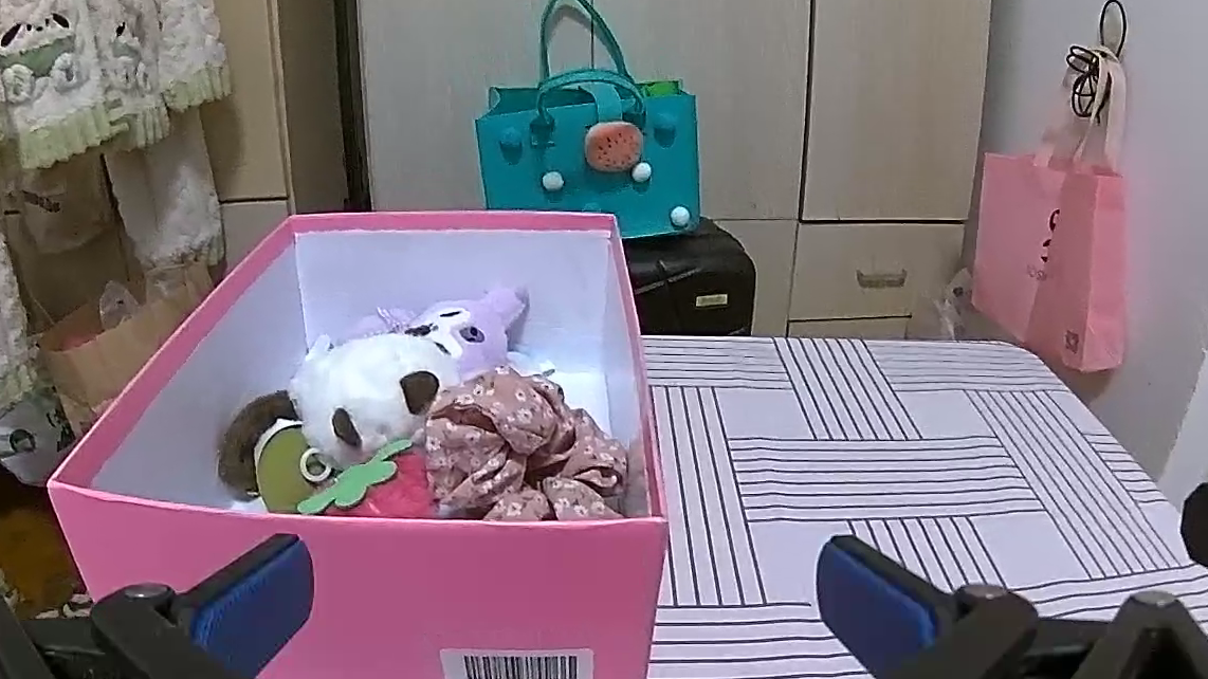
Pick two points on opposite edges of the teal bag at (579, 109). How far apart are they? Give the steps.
True size ≈ 30.0 cm
Opposite edges: (490, 90), (696, 134)
Apparent size = √((696 − 490)² + (134 − 90)²) = 211 px
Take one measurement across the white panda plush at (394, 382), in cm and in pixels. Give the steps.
True size ≈ 8.0 cm
Opposite edges: (301, 420), (454, 359)
Apparent size = √((454 − 301)² + (420 − 359)²) = 165 px
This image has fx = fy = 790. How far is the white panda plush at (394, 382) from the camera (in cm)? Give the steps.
Distance from the camera = focal length × true size ÷ apparent size = 790 × 8.0 ÷ 165 = 38.3 cm
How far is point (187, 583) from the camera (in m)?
0.236
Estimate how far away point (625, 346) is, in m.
0.367
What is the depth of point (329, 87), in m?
1.392
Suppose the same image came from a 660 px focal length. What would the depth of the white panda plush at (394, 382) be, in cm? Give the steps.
Distance from the camera = focal length × true size ÷ apparent size = 660 × 8.0 ÷ 165 = 32.0 cm
